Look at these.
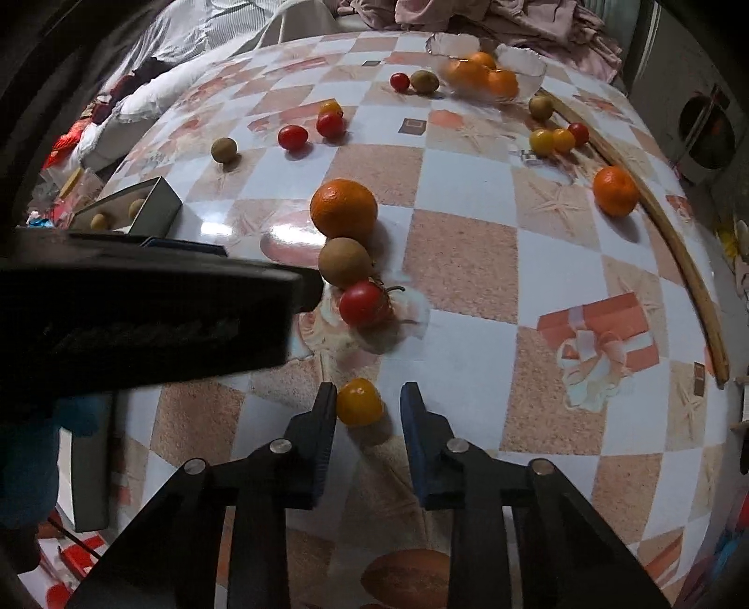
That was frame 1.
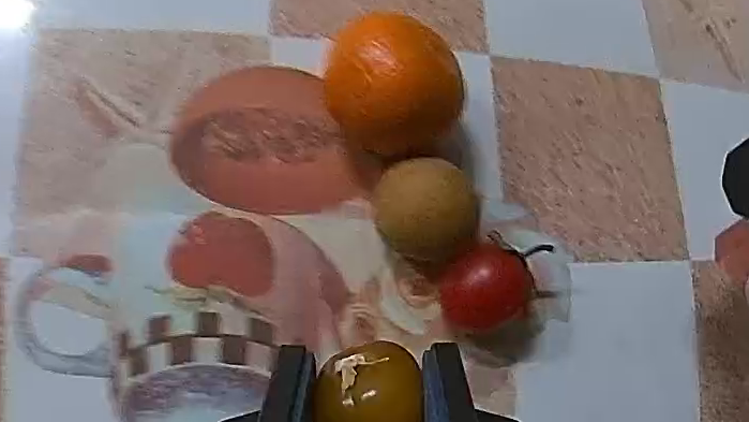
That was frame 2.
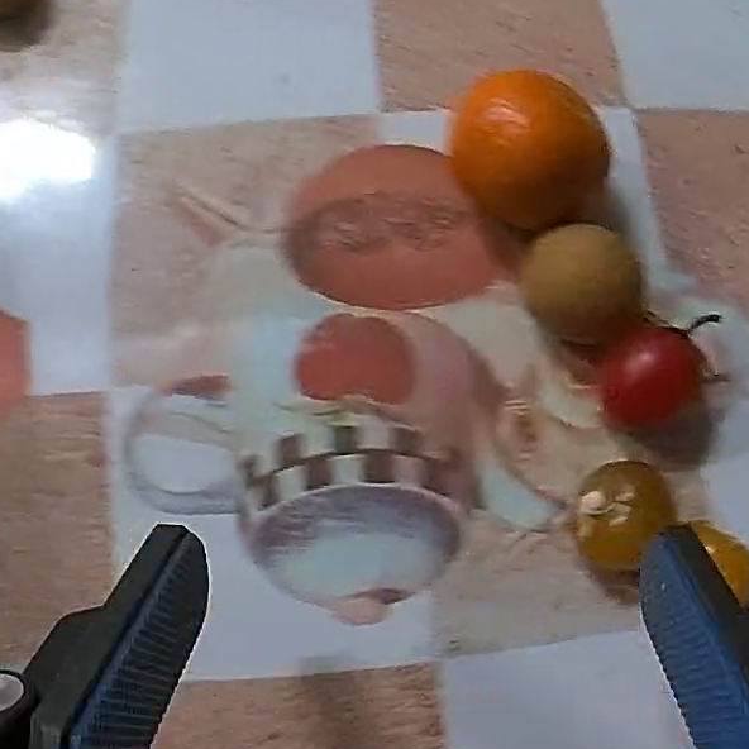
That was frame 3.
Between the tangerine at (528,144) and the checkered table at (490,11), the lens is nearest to the tangerine.
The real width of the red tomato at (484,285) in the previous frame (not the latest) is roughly 0.024 m.
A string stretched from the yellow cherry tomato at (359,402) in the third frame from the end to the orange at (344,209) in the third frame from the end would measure 0.091 m.
